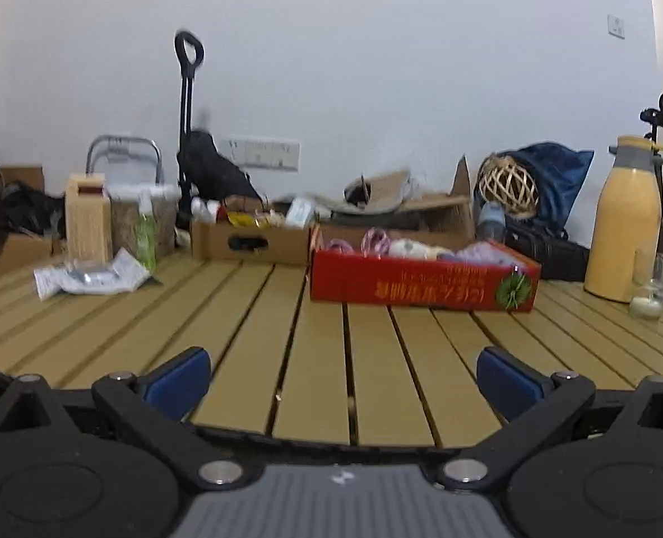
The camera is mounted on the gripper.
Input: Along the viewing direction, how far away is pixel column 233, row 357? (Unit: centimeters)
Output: 37.8
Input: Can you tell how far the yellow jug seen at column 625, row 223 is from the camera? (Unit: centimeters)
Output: 61.0
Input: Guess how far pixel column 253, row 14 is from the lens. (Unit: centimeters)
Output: 116.2
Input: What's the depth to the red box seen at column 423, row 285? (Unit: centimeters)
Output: 54.2
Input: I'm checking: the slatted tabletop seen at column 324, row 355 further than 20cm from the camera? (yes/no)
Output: Yes
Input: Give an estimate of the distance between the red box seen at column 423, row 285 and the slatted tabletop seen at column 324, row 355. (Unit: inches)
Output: 7.8
